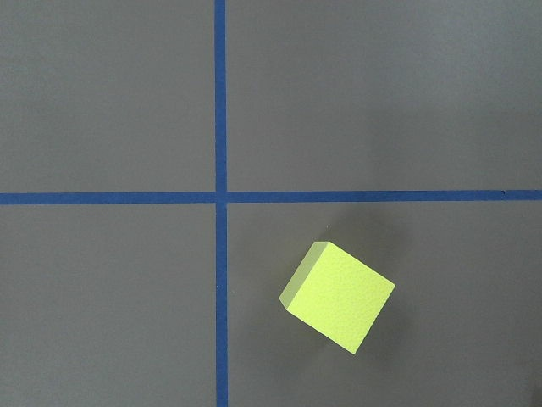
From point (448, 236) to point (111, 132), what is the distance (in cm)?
32.1

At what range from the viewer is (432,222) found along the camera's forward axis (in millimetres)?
365

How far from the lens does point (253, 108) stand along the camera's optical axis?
0.358 meters

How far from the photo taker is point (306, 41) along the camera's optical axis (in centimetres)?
36.6

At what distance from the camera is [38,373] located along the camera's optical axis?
13.09 inches

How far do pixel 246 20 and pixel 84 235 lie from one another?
0.242 meters

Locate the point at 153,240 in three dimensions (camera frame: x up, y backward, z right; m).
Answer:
(-0.031, -0.345, -0.103)

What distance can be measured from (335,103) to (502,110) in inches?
6.40

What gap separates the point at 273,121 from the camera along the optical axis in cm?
35.9

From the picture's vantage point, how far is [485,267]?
36.6 centimetres

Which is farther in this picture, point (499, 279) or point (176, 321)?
point (499, 279)

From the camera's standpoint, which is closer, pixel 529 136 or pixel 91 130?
pixel 91 130

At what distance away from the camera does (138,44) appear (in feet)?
1.160

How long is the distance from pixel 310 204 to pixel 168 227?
0.129 metres

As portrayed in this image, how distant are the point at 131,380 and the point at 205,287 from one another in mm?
100

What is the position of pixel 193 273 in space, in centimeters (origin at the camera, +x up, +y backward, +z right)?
(-6.0, -34.6, -6.8)

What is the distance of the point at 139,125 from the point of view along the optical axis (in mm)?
350

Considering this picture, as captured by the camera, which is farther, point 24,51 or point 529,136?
point 529,136

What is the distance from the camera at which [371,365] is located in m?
0.354

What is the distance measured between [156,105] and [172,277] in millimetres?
154

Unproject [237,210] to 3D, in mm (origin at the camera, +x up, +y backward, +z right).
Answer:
(-5, -352, -30)
